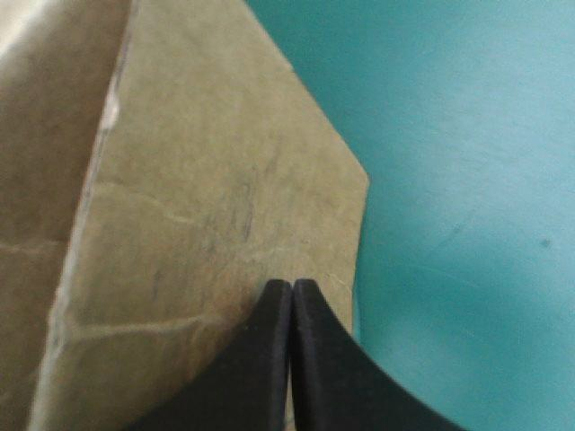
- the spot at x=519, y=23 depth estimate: 21.8 centimeters
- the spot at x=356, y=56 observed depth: 24.7 centimeters
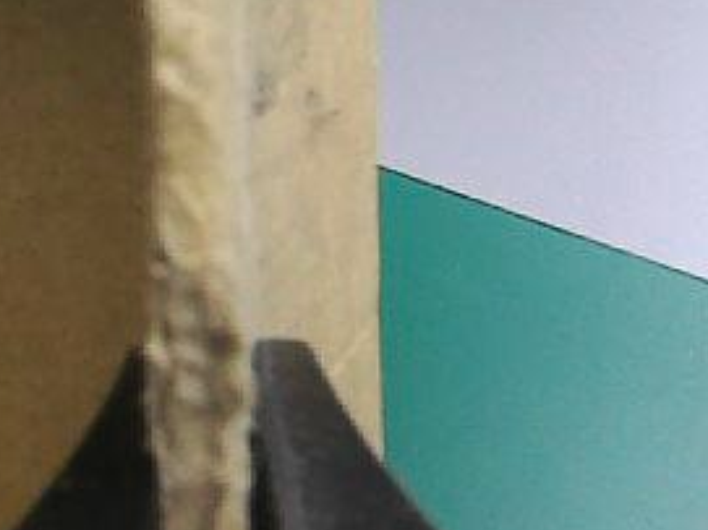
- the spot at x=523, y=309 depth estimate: 63.6 centimeters
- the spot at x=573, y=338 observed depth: 62.5 centimeters
